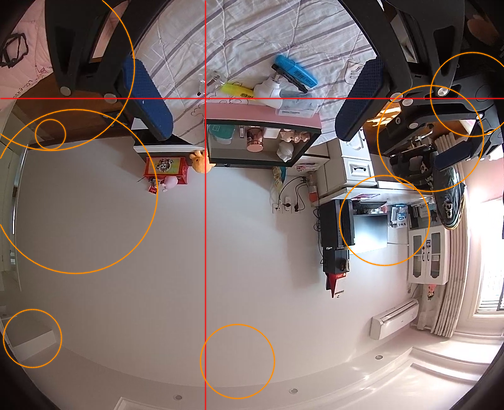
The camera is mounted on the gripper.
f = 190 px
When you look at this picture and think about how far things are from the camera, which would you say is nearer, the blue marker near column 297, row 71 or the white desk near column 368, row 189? the blue marker
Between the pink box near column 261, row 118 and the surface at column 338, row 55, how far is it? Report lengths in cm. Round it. 21 cm
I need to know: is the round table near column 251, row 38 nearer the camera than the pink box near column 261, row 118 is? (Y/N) Y
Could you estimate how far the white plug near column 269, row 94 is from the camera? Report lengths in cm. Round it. 33 cm
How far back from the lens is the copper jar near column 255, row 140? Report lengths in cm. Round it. 50 cm
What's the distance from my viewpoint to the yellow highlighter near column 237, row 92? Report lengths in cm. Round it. 35 cm
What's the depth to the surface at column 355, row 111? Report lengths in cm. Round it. 8 cm
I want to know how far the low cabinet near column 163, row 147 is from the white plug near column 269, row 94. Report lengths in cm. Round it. 111 cm
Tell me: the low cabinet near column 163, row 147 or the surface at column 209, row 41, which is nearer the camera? the surface at column 209, row 41
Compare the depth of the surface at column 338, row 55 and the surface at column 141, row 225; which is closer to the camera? the surface at column 338, row 55
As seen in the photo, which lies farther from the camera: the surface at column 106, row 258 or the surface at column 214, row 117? the surface at column 106, row 258
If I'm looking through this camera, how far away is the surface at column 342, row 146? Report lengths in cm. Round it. 124 cm
